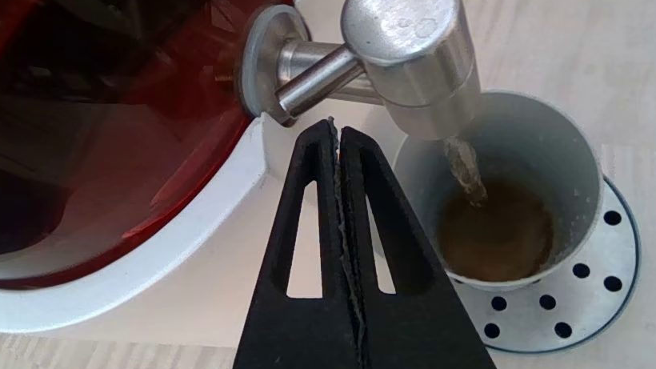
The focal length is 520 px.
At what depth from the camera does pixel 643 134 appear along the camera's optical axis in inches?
13.36

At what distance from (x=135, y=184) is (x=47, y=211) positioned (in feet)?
0.08

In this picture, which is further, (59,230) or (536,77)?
(536,77)

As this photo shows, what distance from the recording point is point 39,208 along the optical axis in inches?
5.01

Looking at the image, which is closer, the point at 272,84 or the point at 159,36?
the point at 159,36

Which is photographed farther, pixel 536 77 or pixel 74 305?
pixel 536 77

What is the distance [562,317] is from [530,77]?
0.17 meters

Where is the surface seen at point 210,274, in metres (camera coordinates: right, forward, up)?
(-0.036, 0.157, -0.027)

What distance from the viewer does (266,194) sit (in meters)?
0.15

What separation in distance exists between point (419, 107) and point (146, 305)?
9.7 cm

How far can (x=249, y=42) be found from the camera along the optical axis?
0.448 feet

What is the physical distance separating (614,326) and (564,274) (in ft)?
0.19

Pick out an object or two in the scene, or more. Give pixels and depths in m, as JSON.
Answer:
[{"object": "dispenser tap", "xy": [408, 38], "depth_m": 0.100}, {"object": "round drip tray", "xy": [578, 302], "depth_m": 0.278}, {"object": "grey-blue cup", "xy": [570, 160], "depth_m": 0.214}]

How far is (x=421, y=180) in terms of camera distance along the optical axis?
246 mm

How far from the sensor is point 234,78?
0.14 meters

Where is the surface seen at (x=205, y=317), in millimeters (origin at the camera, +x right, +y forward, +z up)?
(-44, 185, -47)

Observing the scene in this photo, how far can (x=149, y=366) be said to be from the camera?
40.0 centimetres

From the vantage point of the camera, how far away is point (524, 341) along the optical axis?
281mm
